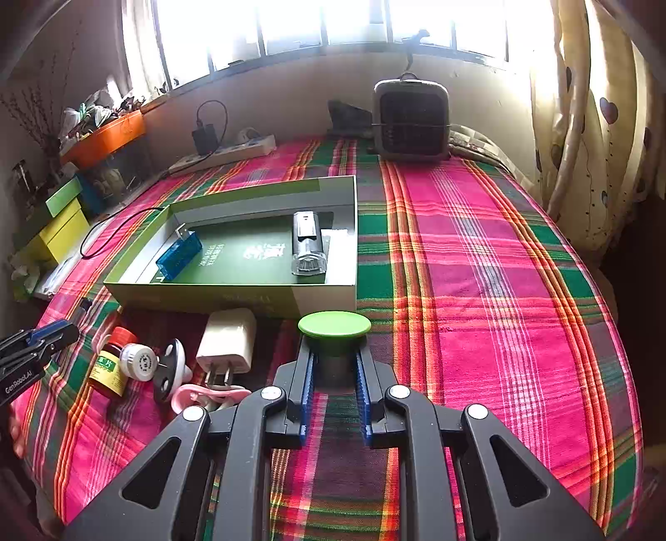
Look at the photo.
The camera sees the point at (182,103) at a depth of 46.2 centimeters.
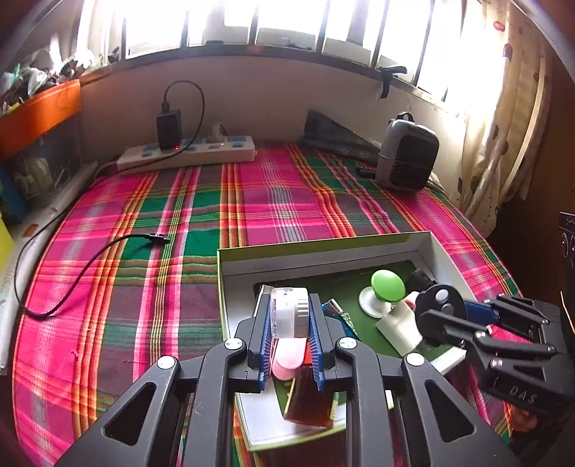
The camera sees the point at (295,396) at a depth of 10.9 centimeters.
